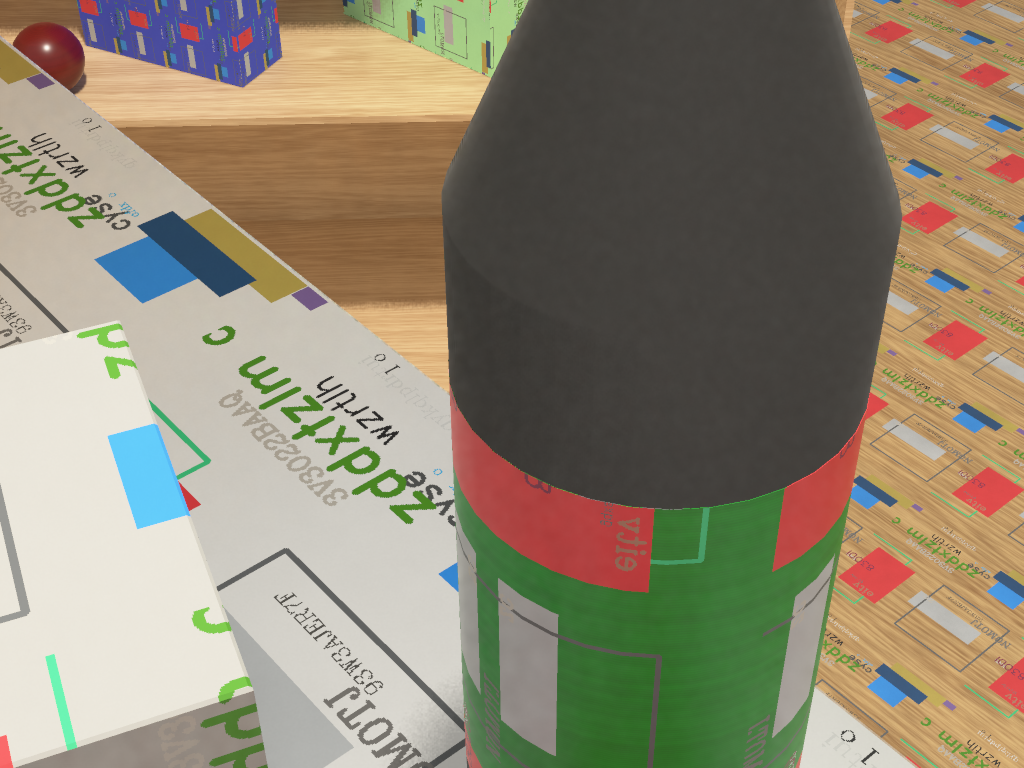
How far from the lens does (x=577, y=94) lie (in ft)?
0.729

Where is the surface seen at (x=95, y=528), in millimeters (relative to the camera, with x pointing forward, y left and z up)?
(344, 93, -32)

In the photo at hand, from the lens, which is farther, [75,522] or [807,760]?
[807,760]

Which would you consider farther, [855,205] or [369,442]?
[369,442]

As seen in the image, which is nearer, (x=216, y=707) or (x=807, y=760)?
(x=216, y=707)

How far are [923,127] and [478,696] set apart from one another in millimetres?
2106

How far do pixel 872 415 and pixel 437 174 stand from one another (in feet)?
1.971

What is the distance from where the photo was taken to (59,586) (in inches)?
13.01

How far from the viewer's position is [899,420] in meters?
1.786

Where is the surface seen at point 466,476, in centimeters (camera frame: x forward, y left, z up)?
(27.7, 0.8, -1.7)

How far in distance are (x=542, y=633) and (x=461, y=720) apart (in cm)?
13.1

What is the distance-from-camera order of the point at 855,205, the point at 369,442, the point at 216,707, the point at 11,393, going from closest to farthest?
the point at 855,205
the point at 216,707
the point at 11,393
the point at 369,442

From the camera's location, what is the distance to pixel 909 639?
1.536 metres

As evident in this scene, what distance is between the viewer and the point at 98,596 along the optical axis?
1.077ft

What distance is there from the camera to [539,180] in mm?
229

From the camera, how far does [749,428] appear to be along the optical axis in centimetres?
24.1

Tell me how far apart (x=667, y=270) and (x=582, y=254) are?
0.013 m

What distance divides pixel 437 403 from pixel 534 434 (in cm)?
25.0

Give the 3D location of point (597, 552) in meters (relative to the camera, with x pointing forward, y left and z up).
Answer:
(0.260, -0.014, -0.028)

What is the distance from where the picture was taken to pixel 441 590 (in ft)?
1.435

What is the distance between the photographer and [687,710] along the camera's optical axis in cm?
28.5

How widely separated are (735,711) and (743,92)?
0.126m

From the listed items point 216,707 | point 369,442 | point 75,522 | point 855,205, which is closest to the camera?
point 855,205
